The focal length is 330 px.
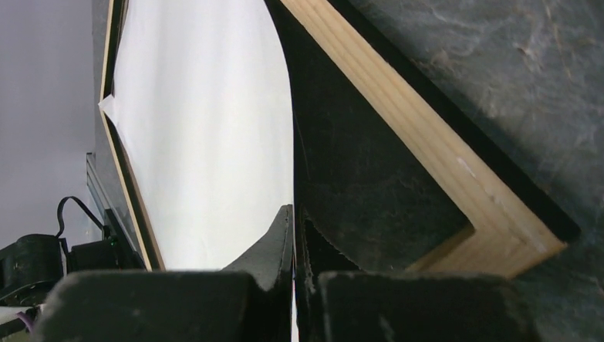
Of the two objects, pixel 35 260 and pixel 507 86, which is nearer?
pixel 507 86

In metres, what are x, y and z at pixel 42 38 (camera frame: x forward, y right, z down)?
(0.582, -0.460, -0.235)

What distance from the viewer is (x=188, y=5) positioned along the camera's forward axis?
10.24 inches

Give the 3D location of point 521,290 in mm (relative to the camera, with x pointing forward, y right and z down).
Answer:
(107, 71, 39)

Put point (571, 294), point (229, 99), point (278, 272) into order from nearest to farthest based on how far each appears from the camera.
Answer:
1. point (278, 272)
2. point (571, 294)
3. point (229, 99)

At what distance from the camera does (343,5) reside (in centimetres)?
14.7

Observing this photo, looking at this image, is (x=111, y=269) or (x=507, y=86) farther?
(x=111, y=269)

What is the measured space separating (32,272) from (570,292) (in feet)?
1.731

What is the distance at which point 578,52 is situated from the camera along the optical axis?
92mm

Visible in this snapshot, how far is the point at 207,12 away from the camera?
239 millimetres

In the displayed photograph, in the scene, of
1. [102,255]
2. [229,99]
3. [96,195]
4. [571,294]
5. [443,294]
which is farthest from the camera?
[96,195]

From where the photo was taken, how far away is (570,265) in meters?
0.097

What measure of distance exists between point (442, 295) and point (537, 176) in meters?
0.091

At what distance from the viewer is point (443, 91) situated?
12.1 centimetres

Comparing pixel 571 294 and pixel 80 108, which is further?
pixel 80 108

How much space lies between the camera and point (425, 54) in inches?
4.91

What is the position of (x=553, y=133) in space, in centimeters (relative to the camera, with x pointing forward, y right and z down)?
(9.8, 7.4, -1.1)

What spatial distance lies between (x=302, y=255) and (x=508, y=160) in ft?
0.236

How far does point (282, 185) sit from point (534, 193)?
12.2cm

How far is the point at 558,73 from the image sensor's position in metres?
0.096

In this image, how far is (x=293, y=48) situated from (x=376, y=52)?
2.81 inches

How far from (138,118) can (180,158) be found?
0.397 ft

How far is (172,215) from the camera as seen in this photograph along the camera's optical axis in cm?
32.3
